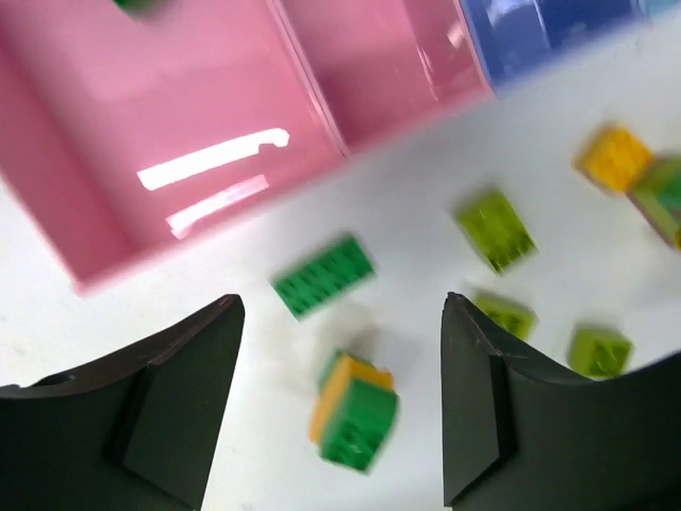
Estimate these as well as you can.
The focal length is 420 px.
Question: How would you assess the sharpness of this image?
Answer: The image is rather soft, with noticeable blur across much of the scene.

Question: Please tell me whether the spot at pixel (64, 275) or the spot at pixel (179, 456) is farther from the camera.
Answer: the spot at pixel (64, 275)

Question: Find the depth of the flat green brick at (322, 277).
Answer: approximately 283mm

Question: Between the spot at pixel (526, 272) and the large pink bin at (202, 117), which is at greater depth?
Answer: the spot at pixel (526, 272)

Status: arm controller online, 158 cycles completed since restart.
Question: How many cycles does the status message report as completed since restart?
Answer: 158 cycles

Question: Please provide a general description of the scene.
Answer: Two black gripper fingers extend over a white surface scattered with green, lime and yellow toy bricks. A pink container with a divider stands at the upper left, and part of a blue container is visible at the top right.

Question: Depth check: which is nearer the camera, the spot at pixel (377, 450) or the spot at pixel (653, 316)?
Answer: the spot at pixel (377, 450)

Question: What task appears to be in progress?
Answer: Apparently sorting or picking up toy bricks

